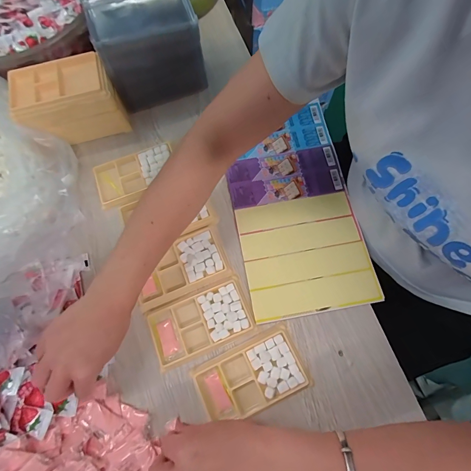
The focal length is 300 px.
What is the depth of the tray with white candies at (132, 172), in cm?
47.3
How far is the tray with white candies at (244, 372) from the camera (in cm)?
36.8
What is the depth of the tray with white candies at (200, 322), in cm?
39.8
